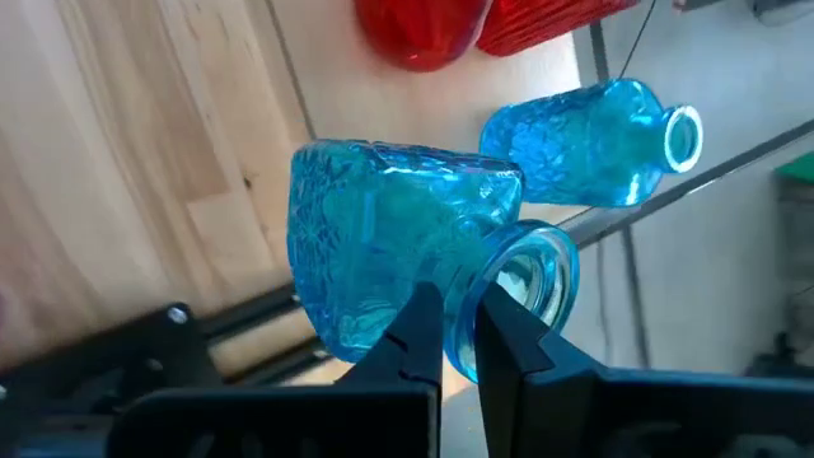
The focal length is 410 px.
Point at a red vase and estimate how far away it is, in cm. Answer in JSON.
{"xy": [420, 31], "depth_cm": 19.1}
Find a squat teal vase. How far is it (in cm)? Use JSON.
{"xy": [594, 140], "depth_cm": 19.9}
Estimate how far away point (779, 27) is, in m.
2.359
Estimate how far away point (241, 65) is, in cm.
32.3
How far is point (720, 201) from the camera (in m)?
2.282
